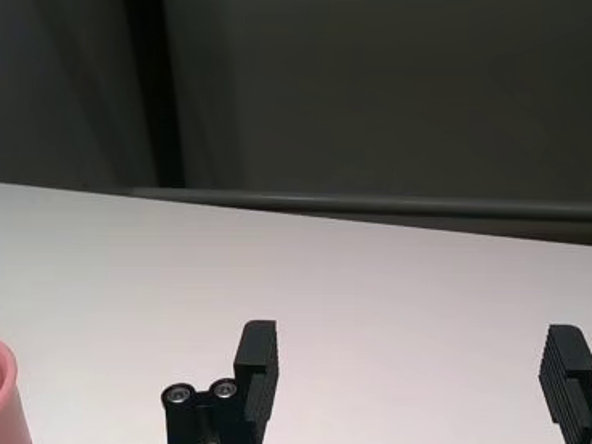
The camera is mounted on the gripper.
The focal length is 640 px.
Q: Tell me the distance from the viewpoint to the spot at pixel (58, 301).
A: 40.6 centimetres.
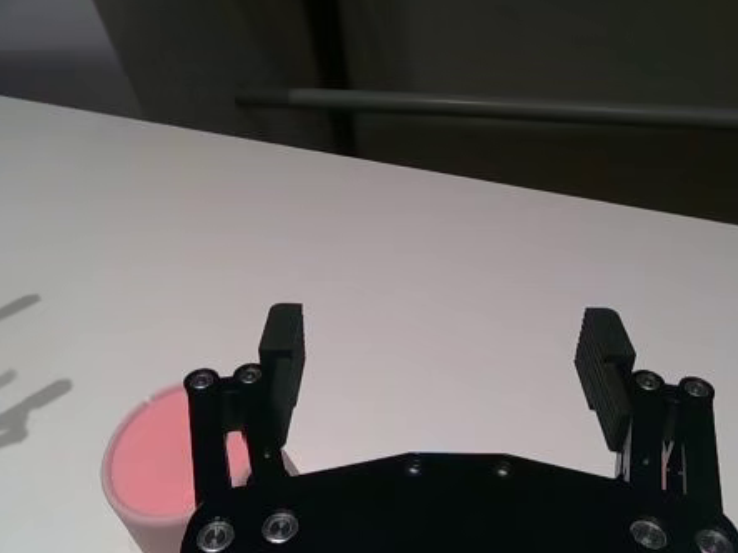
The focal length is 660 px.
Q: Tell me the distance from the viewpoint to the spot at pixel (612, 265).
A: 35.3 centimetres.
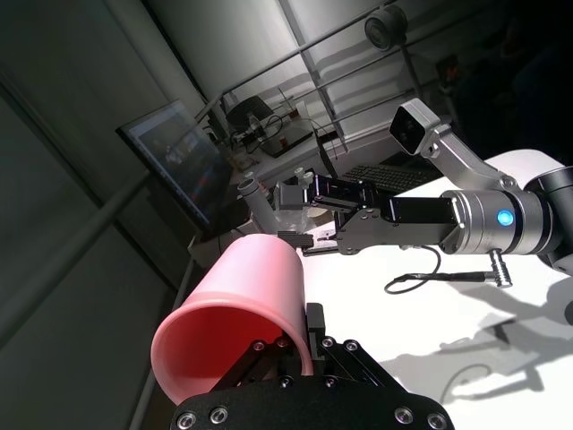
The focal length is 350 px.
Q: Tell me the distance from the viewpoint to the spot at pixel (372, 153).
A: 296.1 centimetres.
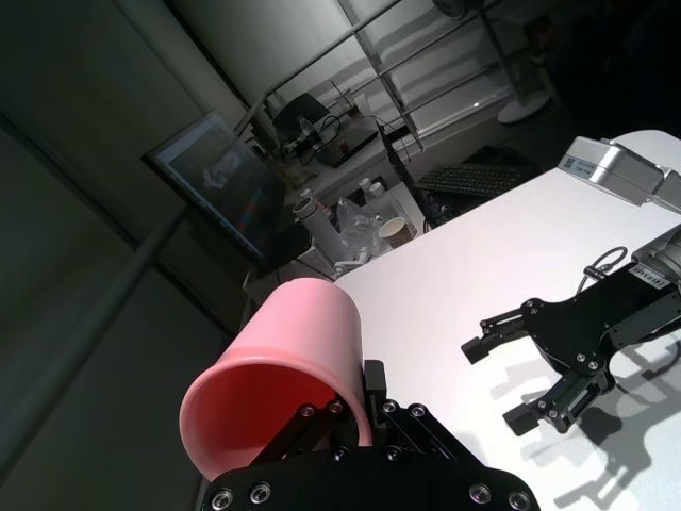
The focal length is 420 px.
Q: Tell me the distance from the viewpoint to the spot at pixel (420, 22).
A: 278.0 centimetres.
